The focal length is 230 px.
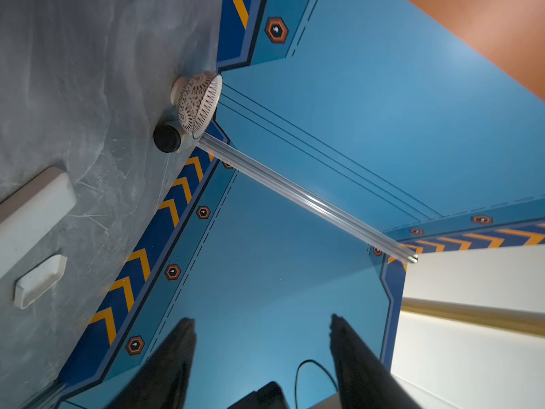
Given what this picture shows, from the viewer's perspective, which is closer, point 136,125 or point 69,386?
point 136,125

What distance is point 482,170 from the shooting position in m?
0.510

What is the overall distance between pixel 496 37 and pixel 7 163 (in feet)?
1.850

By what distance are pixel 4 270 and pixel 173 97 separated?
0.300 metres

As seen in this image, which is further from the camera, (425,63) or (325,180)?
(325,180)

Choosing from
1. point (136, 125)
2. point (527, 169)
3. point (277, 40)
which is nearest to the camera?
point (136, 125)

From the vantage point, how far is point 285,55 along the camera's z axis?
1.482 ft

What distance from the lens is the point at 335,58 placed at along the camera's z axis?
42.2 centimetres

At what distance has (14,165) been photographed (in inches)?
6.99

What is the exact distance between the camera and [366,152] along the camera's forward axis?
595mm

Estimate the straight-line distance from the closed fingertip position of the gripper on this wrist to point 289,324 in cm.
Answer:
74.6

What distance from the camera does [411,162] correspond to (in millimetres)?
566

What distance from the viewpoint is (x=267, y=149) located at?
754 mm

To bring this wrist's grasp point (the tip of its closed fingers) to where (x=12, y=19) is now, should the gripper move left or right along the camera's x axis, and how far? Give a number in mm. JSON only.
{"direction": "left", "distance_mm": 156}

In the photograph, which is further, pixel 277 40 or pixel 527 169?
pixel 527 169

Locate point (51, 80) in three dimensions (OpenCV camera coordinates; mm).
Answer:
(-177, -93, 174)

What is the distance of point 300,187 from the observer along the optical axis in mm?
872

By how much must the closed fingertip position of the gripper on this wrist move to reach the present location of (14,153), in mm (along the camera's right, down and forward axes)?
(-201, -87, 78)

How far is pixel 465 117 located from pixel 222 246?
2.217 feet

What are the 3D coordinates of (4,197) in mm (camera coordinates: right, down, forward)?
(-224, -6, 182)

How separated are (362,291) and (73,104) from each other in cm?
94.1

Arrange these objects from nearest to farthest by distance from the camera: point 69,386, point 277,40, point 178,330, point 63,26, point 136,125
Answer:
point 178,330 < point 63,26 < point 136,125 < point 277,40 < point 69,386

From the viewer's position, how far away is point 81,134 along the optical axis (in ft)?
0.756

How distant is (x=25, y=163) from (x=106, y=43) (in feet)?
0.408

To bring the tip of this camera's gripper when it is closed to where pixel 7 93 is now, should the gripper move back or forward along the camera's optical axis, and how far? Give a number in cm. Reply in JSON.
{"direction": "forward", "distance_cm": 5.4}

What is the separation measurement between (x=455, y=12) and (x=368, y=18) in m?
0.109

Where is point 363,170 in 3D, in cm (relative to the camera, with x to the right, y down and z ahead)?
(25.5, -9.1, 65.6)
